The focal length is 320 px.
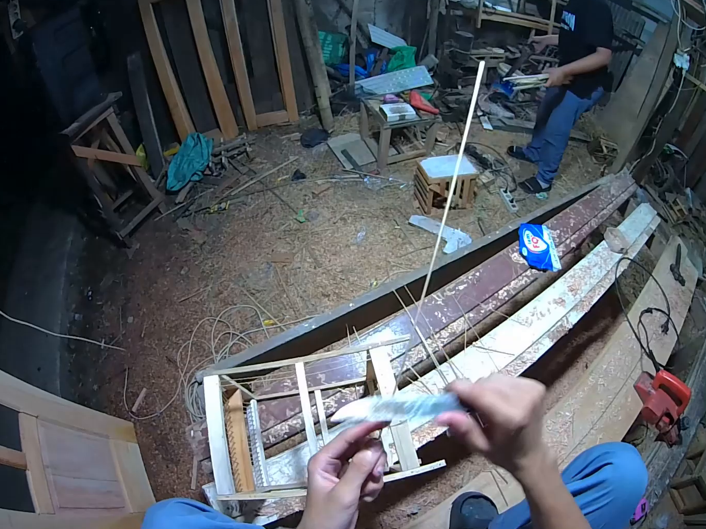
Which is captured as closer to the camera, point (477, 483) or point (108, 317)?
point (477, 483)

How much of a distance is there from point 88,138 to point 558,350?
2717 millimetres

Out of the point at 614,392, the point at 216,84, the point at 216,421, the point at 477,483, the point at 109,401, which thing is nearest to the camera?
the point at 216,421

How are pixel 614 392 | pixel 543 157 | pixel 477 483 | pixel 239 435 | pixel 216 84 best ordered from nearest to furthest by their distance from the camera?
pixel 239 435 → pixel 477 483 → pixel 614 392 → pixel 543 157 → pixel 216 84

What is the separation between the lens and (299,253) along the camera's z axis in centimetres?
157.8

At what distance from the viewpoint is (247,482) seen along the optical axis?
443mm

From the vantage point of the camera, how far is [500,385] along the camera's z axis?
0.838 feet

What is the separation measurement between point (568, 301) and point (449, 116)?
182.6 centimetres

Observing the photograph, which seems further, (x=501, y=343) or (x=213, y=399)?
(x=501, y=343)

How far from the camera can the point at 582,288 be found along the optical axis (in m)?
0.79

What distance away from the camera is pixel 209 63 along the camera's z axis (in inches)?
74.78

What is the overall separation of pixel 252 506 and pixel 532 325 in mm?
802

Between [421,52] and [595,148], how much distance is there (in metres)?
1.84

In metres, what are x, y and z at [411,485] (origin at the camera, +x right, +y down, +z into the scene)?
(0.186, 0.697, 0.820)

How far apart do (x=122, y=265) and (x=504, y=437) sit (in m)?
2.09

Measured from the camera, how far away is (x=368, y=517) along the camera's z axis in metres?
0.79

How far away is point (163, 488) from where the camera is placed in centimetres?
89.3

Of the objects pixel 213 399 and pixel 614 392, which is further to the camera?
pixel 614 392

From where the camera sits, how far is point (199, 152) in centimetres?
185.3

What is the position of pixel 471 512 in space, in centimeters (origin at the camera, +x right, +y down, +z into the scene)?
(24.0, 49.5, 46.1)

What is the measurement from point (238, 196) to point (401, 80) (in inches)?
63.27

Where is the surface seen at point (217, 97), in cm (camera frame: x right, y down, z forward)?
(-103.3, -130.2, 205.1)

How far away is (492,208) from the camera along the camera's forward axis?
1.73 meters
